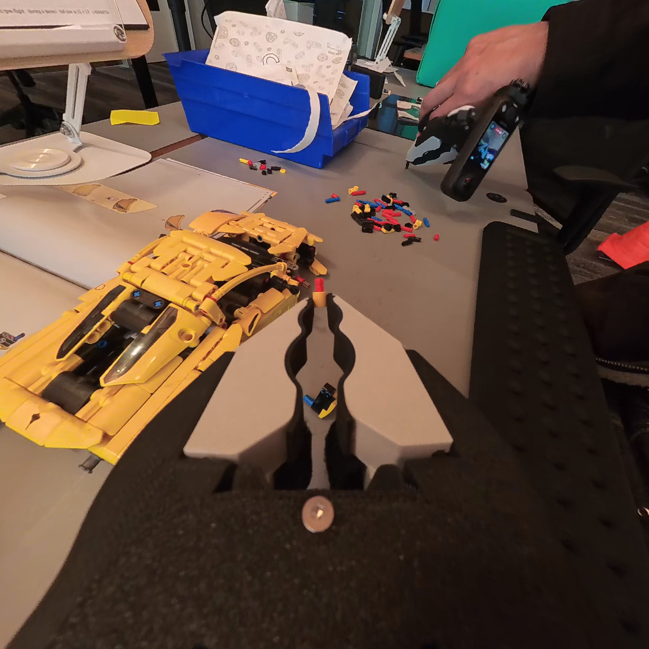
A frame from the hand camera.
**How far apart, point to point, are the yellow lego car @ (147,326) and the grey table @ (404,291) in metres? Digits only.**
0.234

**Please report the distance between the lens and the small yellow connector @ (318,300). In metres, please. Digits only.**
0.141

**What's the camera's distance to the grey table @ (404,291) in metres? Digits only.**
0.292

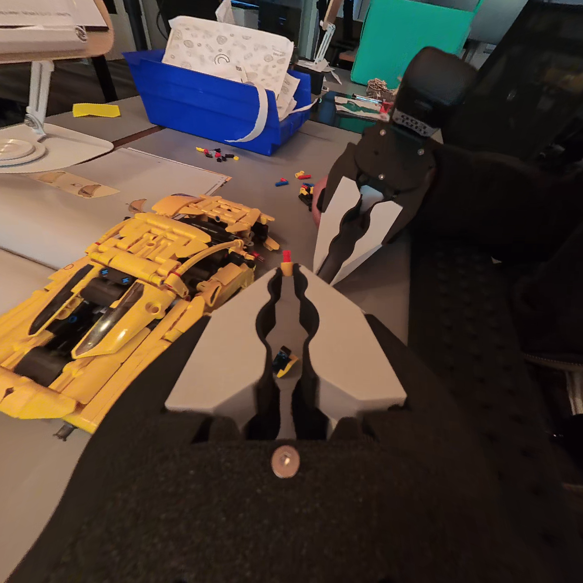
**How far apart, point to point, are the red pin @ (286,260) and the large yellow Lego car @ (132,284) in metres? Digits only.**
0.103

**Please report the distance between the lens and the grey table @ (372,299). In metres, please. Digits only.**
0.263

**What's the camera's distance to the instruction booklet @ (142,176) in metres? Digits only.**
0.360

